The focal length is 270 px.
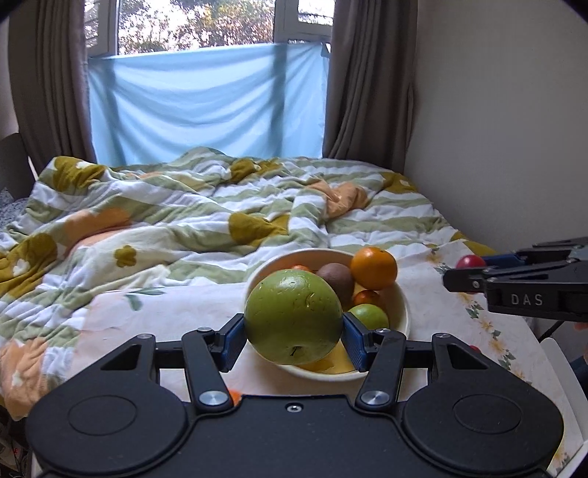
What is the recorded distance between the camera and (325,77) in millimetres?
1206

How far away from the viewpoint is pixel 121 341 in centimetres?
27.2

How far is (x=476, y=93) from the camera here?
734 millimetres

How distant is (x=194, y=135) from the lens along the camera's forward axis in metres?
1.28

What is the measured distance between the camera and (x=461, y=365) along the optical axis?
0.261 ft

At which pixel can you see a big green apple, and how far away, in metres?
(293, 316), 0.120 metres

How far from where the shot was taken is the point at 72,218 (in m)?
0.64

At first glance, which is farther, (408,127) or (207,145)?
(207,145)

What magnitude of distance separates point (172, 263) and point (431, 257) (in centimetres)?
59.2

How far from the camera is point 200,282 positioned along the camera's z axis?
1.927 feet

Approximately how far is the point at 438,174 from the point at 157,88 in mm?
1431

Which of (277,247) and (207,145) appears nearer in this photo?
(277,247)

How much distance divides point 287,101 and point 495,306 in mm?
1451

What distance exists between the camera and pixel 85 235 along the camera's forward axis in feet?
2.14

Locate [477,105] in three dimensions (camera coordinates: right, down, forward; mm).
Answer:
(696, -577, 752)

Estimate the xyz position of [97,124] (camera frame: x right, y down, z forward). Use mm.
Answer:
(-1046, -700, 1048)

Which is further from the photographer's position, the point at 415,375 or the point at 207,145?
the point at 207,145

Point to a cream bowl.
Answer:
(401, 313)

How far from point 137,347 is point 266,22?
1.53 meters

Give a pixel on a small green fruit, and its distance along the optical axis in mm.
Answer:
(369, 315), 267 mm

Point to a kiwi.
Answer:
(336, 280)
